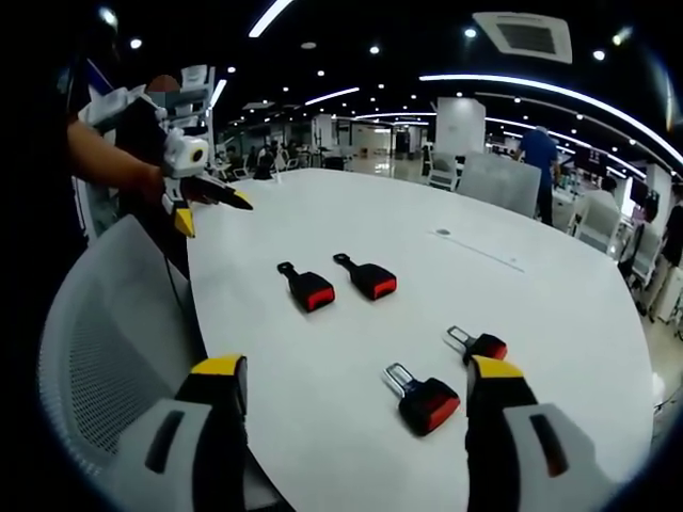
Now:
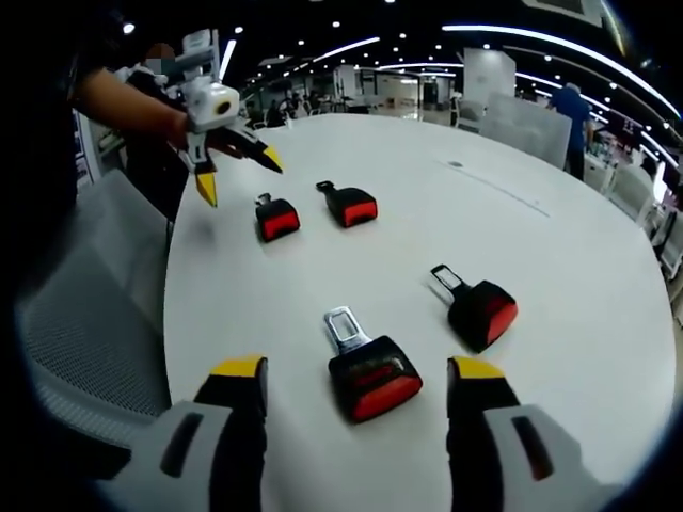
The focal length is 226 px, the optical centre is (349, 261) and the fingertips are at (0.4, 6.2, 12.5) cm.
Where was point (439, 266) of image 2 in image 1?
[452, 327]
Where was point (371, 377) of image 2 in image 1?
[430, 405]
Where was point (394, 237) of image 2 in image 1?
[412, 306]
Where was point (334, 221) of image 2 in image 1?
[360, 293]
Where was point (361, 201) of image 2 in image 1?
[384, 278]
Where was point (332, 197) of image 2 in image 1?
[353, 271]
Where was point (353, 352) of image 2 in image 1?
[415, 391]
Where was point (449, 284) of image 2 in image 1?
[461, 339]
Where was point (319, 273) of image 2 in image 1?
[364, 339]
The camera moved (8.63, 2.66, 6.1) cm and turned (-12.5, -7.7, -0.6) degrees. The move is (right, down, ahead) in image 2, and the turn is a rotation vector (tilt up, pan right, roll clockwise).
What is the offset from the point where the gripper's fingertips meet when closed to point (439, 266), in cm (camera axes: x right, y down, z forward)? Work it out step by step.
Match in image 1: (452, 327)
Lens distortion: too large to triangulate
Depth ~ 21.5 cm
Right of the camera ~ 9.1 cm
Down from the camera ~ 0.5 cm
From the fingertips = (right, down, depth) - fingertips = (9.1, 0.5, 21.5) - (0.4, 6.2, 12.5) = (8.7, -5.7, 9.0) cm
Between the fingers? no
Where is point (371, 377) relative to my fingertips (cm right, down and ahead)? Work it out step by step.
Match in image 1: (430, 405)
Lens distortion: too large to triangulate
Depth ~ 11.8 cm
Right of the camera ~ 1.3 cm
Down from the camera ~ 6.7 cm
From the fingertips = (right, down, depth) - fingertips = (1.3, 6.7, 11.8) - (0.4, 6.2, 12.5) = (0.9, 0.5, -0.7) cm
Between the fingers? yes
